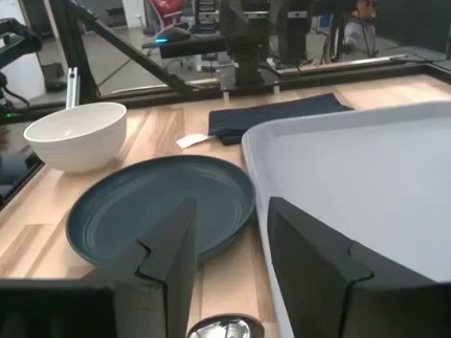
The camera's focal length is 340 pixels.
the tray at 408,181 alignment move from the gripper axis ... right 22 centimeters, down 11 centimeters
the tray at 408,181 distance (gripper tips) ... 35 centimeters
